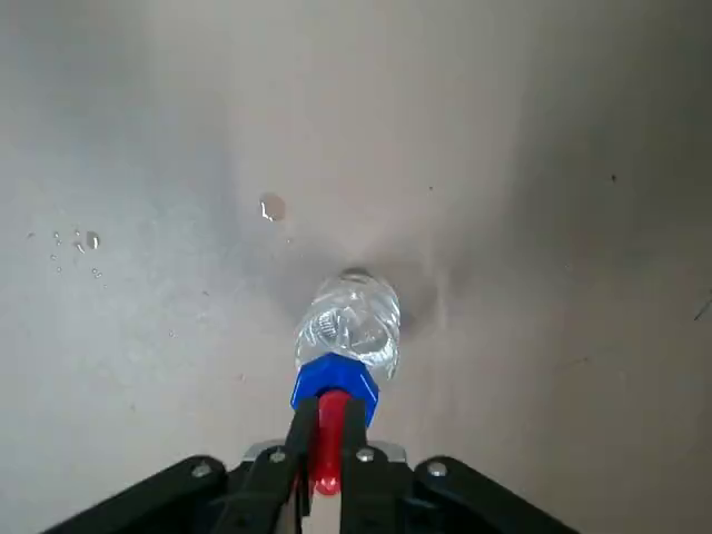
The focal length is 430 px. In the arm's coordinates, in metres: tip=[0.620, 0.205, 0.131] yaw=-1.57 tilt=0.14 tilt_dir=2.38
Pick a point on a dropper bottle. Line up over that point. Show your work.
Dropper bottle: at (347, 323)
Spot straight below the gripper: (340, 396)
Offset right in the picture ~ -0.002 m
Offset up in the picture ~ 0.015 m
Picture right, in the arm's axes = (cos(yaw), sin(yaw)) = (cos(-1.57), sin(-1.57)) = (0.001, -1.000)
Picture up, in the arm's axes = (-sin(yaw), cos(yaw)) = (1.000, 0.001)
Move = offset right * picture right + offset up * picture up = -0.002 * (0.001, -1.000) + 0.015 * (1.000, 0.001) = (0.015, 0.002) m
Target = tip + move = (0.620, 0.205) + (0.015, 0.002) = (0.635, 0.207) m
Length of the move = sqrt(0.015**2 + 0.002**2) = 0.015 m
Already lined up (within 0.02 m)? 0.015 < 0.02, so yes
